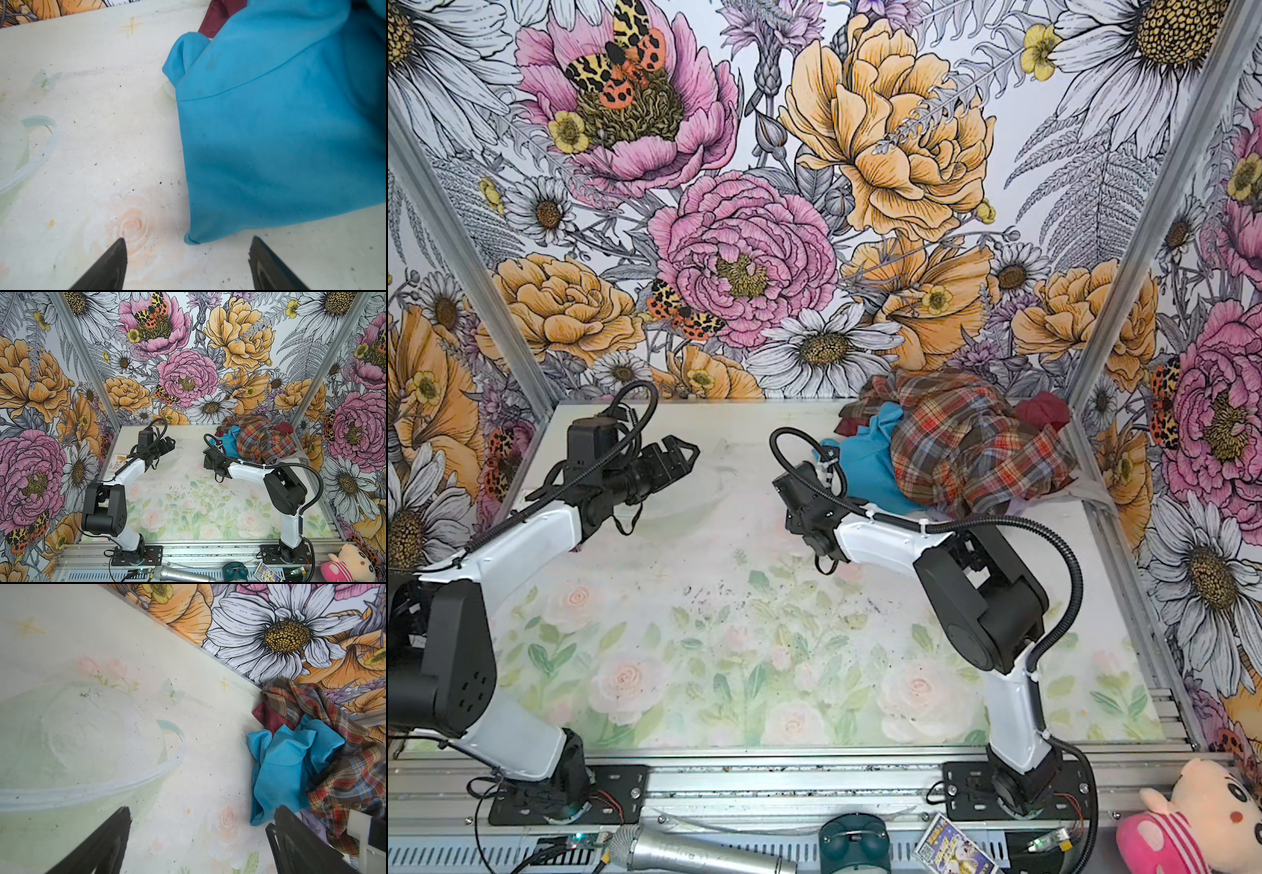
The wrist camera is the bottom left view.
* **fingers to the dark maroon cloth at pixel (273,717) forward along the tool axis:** 31.3 centimeters
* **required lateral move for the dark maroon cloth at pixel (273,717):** right
